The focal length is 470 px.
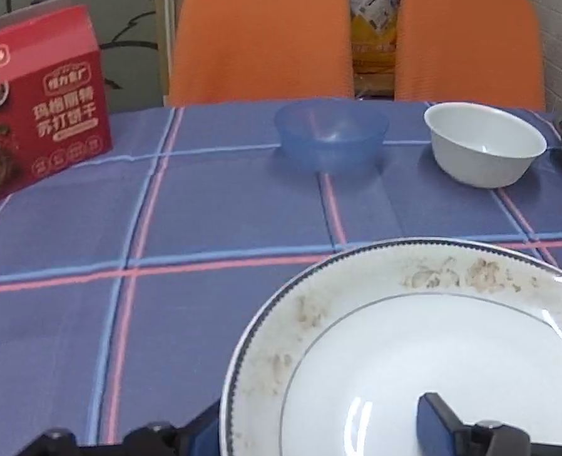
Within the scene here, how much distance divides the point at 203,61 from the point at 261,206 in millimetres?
635

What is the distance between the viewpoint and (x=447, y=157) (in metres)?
0.38

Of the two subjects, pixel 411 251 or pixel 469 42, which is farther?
pixel 469 42

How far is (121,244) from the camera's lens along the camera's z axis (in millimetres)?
334

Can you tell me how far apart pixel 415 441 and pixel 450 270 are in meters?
0.07

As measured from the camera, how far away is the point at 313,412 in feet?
0.46

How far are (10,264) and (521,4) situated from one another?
1.11m

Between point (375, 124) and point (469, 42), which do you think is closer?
point (375, 124)

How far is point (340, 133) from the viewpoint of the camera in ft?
1.46

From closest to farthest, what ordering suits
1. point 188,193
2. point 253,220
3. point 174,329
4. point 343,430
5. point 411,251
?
point 343,430 < point 411,251 < point 174,329 < point 253,220 < point 188,193

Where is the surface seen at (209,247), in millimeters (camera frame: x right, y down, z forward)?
(-51, 13, 328)

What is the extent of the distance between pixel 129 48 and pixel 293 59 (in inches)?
29.69

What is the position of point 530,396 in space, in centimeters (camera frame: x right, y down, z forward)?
(9.2, 6.1, 14.6)

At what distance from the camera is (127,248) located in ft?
1.08

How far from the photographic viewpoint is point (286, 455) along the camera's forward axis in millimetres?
125

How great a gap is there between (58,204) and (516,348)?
371mm

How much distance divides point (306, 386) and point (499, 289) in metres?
0.09

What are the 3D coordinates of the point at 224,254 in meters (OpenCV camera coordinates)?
(-0.039, 0.018, 0.321)

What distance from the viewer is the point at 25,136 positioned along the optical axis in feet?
1.28

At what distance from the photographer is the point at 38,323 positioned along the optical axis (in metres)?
0.27

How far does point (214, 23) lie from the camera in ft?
2.87

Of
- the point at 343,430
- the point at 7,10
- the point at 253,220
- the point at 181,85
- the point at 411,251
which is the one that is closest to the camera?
the point at 343,430

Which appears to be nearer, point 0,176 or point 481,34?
point 0,176
